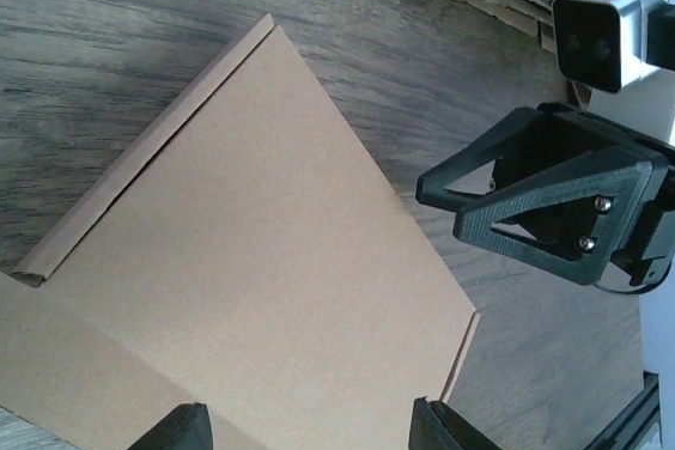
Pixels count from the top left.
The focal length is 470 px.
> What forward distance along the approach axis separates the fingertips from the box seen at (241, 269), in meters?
0.079
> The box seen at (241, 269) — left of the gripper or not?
Yep.
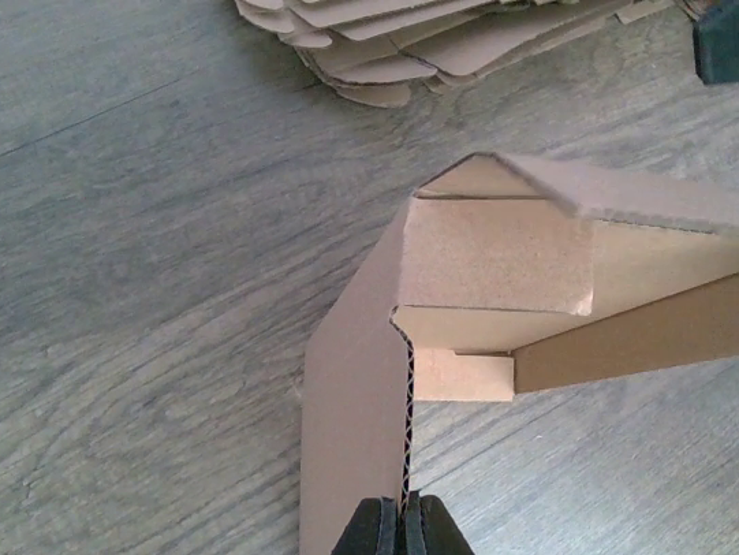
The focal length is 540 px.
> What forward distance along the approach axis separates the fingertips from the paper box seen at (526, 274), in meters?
0.029
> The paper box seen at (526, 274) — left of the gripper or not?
Nope.
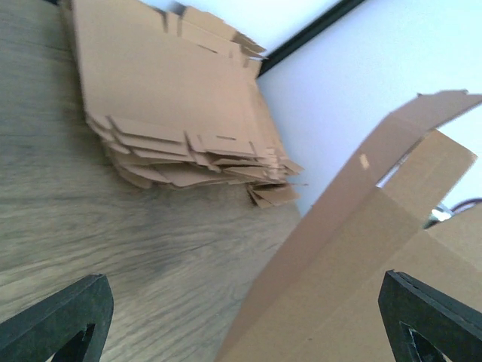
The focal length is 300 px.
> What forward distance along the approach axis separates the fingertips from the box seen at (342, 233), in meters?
0.071
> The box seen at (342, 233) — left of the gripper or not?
Nope.
